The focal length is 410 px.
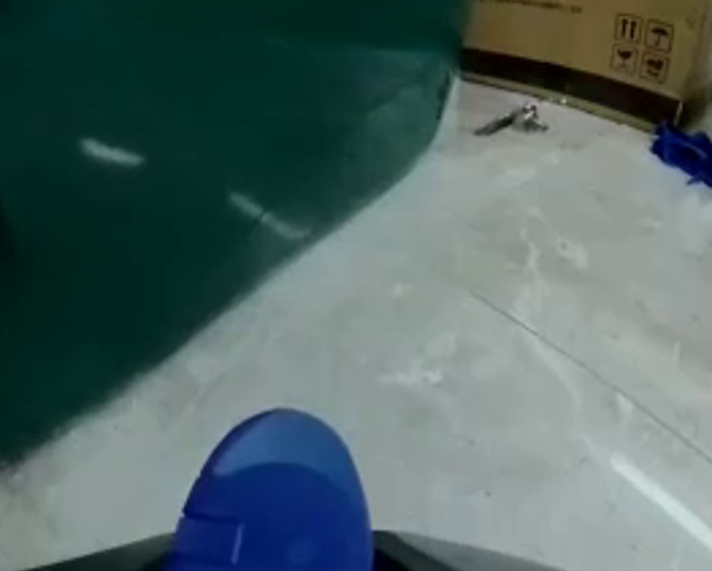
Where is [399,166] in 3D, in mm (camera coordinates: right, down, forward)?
(54, -146, 502)

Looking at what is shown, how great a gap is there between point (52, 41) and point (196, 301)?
0.223 m

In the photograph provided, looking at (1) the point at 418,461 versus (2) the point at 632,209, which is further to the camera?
(2) the point at 632,209

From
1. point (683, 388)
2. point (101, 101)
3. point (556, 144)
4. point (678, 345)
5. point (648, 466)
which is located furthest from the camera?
point (556, 144)

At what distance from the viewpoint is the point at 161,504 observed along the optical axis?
9.36 inches

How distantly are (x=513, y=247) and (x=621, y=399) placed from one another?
0.188 meters

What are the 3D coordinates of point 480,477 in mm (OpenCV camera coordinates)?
(83, 122, 246)

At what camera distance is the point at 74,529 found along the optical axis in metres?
0.220

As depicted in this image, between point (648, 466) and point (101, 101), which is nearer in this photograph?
point (101, 101)

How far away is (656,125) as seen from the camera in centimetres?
62.7

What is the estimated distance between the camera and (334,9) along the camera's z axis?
0.290 meters

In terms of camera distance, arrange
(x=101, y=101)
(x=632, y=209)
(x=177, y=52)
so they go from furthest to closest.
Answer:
(x=632, y=209)
(x=177, y=52)
(x=101, y=101)

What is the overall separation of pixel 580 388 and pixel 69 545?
0.392 m

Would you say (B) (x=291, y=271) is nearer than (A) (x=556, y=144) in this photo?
Yes

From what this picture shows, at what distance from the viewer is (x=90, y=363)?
0.270 meters

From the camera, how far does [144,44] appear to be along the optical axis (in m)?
0.196

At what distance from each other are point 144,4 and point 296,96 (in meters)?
0.138

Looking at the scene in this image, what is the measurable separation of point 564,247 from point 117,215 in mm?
409

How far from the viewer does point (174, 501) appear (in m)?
0.239

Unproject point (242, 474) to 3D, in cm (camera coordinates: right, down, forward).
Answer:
(-2.0, 3.4, 6.7)

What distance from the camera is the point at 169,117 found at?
231mm

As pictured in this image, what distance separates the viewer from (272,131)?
1.001 ft

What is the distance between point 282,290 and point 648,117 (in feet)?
2.278
